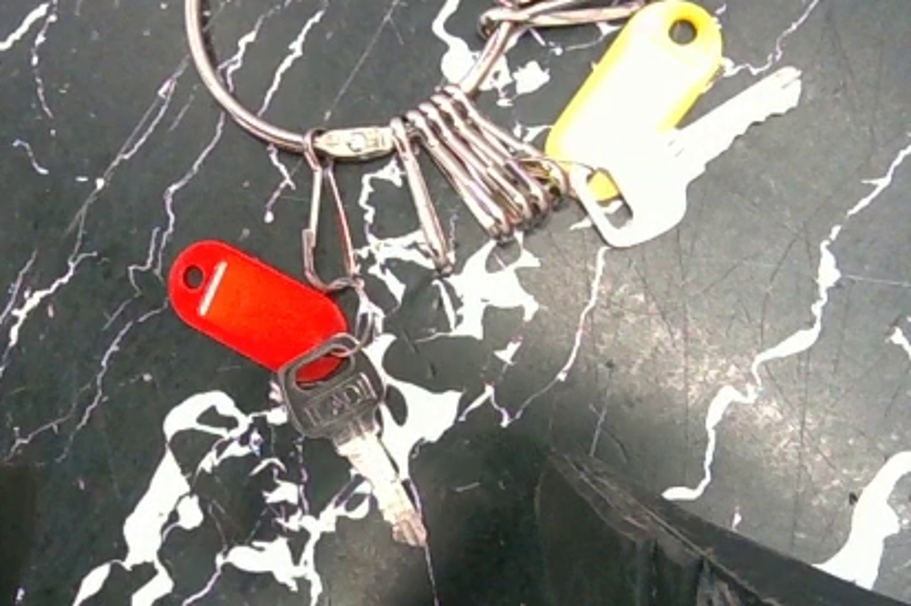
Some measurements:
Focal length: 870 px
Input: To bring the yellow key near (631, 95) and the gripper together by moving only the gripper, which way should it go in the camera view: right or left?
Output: Right.
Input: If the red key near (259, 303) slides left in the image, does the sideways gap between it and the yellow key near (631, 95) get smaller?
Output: No.
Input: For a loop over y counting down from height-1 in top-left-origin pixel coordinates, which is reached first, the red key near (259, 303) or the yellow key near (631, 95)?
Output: The red key.
